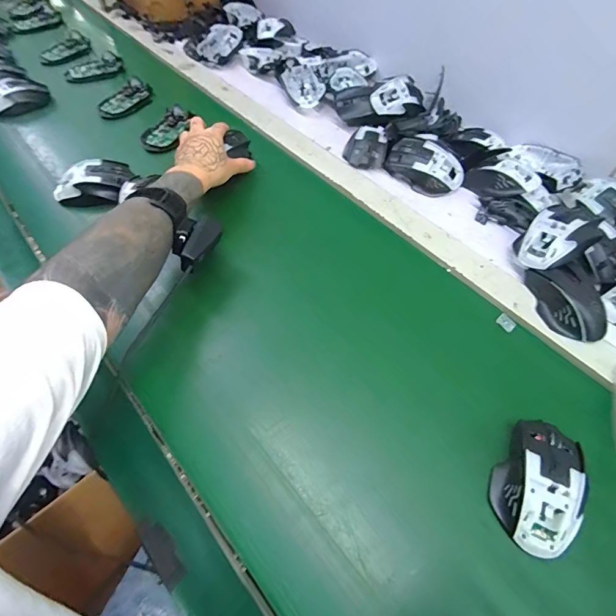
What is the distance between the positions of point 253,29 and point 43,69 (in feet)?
1.52

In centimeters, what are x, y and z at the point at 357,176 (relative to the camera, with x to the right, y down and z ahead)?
(8.2, -21.6, 60.9)

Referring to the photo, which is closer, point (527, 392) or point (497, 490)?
point (497, 490)

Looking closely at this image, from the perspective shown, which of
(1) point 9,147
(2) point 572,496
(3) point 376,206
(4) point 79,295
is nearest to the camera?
(4) point 79,295

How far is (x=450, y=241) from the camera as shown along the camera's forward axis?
529 mm

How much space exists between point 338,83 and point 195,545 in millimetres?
755

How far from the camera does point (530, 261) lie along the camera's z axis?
1.555 feet

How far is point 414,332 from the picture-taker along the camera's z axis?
73.9cm

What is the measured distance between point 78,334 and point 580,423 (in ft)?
2.10

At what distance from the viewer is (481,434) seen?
0.62m

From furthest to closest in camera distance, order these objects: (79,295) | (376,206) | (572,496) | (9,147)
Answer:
(9,147) → (376,206) → (572,496) → (79,295)

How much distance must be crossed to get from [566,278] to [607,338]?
0.09 metres

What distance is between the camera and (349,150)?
621 millimetres

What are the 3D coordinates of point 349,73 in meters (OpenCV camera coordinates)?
(0.081, -0.455, 0.720)

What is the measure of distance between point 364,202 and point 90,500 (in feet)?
1.83

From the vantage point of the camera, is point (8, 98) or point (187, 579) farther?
point (8, 98)

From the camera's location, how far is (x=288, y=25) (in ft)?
2.69

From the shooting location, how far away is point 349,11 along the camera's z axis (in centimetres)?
102.1

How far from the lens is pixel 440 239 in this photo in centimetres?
52.9

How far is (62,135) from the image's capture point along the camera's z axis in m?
0.66

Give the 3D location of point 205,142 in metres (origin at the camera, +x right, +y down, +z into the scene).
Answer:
(-0.141, -0.228, 0.509)

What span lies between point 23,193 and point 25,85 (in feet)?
0.93

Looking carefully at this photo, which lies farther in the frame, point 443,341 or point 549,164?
point 443,341
